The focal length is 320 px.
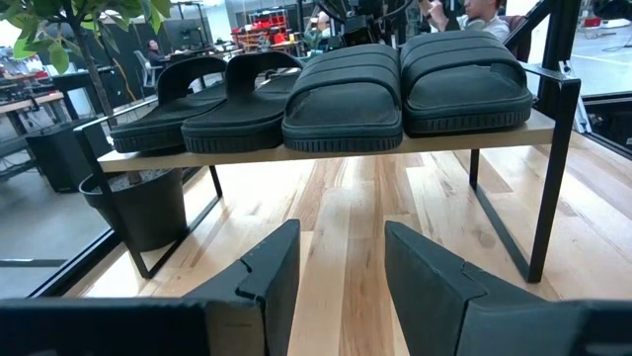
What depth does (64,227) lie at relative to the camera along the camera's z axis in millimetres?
2395

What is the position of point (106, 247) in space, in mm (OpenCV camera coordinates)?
(-283, 89, 422)

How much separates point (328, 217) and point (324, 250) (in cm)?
7.1

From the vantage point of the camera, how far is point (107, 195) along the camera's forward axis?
0.332 metres

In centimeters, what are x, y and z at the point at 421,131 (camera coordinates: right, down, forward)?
(7.4, -3.6, 22.9)

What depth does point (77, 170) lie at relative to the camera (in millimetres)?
3043

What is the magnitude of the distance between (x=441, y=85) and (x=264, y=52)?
0.189 metres

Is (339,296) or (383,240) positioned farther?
(383,240)

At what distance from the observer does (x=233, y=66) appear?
0.347 meters

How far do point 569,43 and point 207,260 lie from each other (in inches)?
29.36

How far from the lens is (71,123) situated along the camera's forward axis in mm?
3135

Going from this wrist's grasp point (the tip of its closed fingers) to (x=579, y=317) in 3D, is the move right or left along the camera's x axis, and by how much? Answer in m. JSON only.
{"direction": "right", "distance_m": 0.021}

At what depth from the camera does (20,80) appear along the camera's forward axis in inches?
132.82

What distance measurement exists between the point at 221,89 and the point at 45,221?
2.994 m

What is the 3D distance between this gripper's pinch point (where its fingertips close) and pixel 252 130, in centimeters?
15.3

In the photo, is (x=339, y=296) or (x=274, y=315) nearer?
(x=274, y=315)

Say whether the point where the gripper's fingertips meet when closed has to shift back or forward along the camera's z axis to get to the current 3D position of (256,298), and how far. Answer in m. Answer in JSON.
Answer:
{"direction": "back", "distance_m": 0.052}

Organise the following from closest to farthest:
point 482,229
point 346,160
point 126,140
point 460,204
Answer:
point 126,140 < point 482,229 < point 460,204 < point 346,160

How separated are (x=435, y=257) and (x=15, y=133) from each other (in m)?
4.503

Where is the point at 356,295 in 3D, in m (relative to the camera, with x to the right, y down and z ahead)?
(0.037, 0.109, 0.305)

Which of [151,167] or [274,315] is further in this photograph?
[151,167]

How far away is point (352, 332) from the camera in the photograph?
269 millimetres

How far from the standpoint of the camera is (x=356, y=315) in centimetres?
28.4

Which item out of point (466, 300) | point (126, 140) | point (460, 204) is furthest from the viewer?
point (460, 204)

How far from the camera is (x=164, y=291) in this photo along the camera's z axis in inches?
13.60

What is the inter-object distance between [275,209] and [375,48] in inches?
11.03

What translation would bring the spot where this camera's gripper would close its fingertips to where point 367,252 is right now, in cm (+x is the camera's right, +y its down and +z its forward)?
(4.5, 6.1, 24.9)
